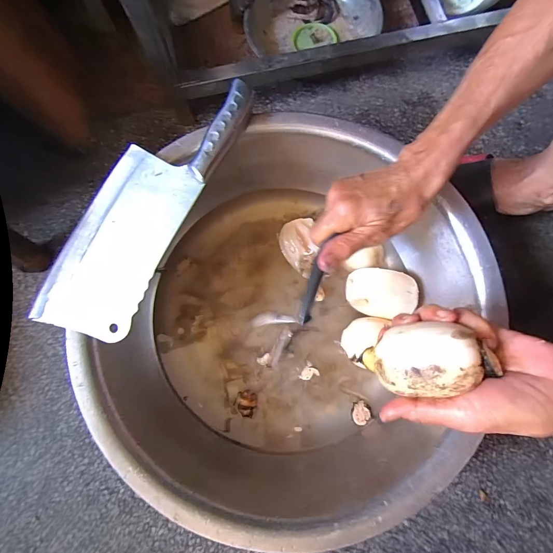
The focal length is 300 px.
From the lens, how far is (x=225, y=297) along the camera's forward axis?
0.415 meters

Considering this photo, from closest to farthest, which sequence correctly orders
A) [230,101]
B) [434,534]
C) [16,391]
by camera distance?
[230,101] → [434,534] → [16,391]

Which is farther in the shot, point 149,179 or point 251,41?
point 251,41

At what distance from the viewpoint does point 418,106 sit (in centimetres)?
48.4

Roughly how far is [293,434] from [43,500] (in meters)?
0.334

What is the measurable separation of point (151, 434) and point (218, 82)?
1.480ft

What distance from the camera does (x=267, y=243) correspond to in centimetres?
43.0

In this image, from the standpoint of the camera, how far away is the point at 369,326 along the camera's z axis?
37.1 cm

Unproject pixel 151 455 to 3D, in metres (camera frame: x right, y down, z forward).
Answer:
(-0.123, 0.176, 0.296)

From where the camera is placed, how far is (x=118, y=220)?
325mm

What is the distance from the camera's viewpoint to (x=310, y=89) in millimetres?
495

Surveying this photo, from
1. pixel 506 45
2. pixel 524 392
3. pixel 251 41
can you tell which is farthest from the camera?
pixel 251 41

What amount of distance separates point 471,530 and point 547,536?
90 mm

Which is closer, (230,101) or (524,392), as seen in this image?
(524,392)

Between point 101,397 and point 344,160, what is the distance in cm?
38.9

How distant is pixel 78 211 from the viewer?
466 millimetres

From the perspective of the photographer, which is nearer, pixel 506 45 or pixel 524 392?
pixel 524 392

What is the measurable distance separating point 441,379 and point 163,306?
1.091ft

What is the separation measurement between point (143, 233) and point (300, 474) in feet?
1.025

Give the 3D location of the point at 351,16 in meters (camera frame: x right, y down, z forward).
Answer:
(0.129, -0.449, 0.518)

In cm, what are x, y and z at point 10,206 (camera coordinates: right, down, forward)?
(-40.4, -10.6, 45.6)

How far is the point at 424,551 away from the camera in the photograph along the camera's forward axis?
1.196ft

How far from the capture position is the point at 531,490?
37.8 centimetres
